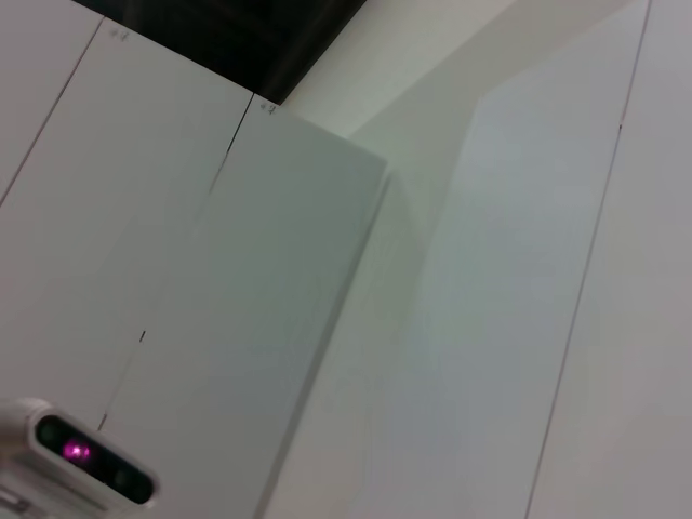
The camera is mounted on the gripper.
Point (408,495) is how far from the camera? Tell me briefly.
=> Judging by eye, point (408,495) is 0.865 metres from the camera.
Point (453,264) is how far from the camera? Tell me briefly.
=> Judging by eye, point (453,264) is 1.010 metres from the camera.
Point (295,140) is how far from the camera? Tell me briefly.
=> Judging by eye, point (295,140) is 1.505 metres from the camera.
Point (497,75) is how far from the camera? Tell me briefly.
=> Judging by eye, point (497,75) is 1.183 metres from the camera.
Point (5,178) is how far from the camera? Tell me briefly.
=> Judging by eye, point (5,178) is 1.332 metres from the camera.
